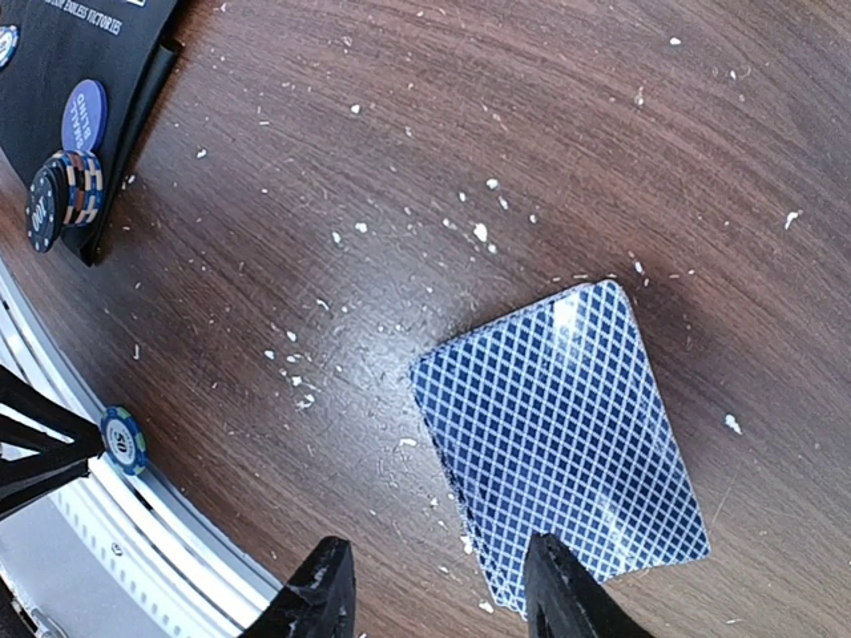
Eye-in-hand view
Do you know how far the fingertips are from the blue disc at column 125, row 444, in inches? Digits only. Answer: 7.8
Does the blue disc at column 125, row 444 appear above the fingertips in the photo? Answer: yes
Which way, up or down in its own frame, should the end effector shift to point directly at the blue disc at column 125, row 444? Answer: down
